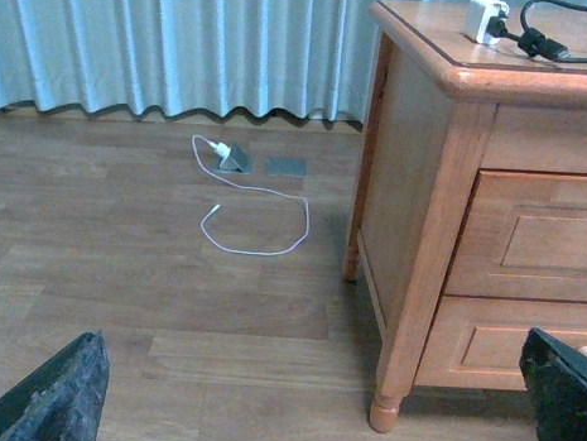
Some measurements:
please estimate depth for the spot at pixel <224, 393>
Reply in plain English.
The estimated depth of the spot at pixel <224, 393> from the camera is 750 millimetres.
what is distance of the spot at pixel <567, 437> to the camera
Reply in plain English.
The z-distance from the camera to the spot at pixel <567, 437> is 86 millimetres.
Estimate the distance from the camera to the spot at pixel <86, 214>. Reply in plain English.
The camera depth at the spot at pixel <86, 214> is 1174 millimetres.
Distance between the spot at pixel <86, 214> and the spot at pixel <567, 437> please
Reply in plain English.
The spot at pixel <86, 214> and the spot at pixel <567, 437> are 1217 millimetres apart.
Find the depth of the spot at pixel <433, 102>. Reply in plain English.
The distance from the camera to the spot at pixel <433, 102> is 516 millimetres.
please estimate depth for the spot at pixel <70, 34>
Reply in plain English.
The camera sees the spot at pixel <70, 34> at a depth of 1569 millimetres.
